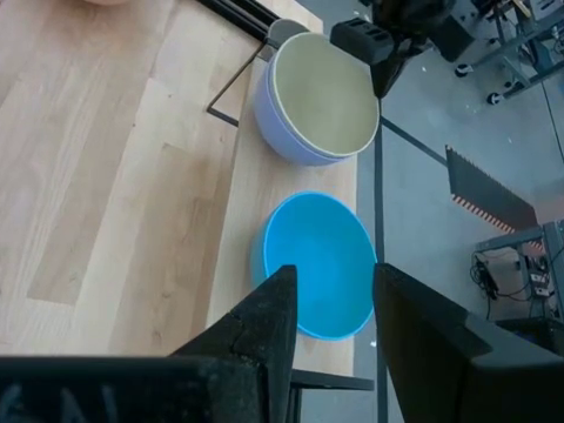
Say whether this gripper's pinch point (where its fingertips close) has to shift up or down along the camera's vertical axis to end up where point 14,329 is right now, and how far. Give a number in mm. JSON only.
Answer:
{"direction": "down", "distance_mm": 104}

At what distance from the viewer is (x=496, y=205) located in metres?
3.084

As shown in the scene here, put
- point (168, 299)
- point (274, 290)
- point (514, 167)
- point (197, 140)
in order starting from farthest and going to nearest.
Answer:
point (514, 167) → point (197, 140) → point (168, 299) → point (274, 290)

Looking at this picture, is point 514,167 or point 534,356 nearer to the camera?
point 534,356

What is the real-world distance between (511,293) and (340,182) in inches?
104.30

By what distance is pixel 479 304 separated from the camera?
97.17 inches

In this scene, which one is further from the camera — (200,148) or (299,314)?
(200,148)

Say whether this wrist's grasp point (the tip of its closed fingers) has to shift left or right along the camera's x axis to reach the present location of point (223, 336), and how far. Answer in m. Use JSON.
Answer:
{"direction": "left", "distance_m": 0.025}

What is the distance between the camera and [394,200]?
229.2 centimetres

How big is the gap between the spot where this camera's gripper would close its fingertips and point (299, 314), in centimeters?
30.4

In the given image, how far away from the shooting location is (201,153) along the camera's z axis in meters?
0.602

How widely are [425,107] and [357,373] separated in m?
2.125

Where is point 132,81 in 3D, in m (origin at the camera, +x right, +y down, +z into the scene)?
(-0.222, -0.193, 0.572)

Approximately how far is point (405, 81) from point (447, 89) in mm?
642

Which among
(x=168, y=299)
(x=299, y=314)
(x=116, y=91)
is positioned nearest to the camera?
(x=299, y=314)

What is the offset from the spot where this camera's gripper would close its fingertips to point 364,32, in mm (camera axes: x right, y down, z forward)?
(65, -192, 254)

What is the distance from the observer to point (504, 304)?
8.303ft

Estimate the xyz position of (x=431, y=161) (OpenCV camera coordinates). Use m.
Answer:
(1.083, -0.360, 2.702)

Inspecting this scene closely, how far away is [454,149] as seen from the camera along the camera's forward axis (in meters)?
2.971

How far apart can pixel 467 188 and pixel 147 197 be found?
2856 mm

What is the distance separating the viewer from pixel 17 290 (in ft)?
1.357

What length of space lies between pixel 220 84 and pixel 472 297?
2.381 metres

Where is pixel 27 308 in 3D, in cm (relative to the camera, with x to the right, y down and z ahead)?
(-27.3, 10.4, 41.4)

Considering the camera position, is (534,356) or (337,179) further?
(337,179)

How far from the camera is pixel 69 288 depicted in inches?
17.42

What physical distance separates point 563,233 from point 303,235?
2579 mm

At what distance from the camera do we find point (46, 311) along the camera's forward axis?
0.422 m
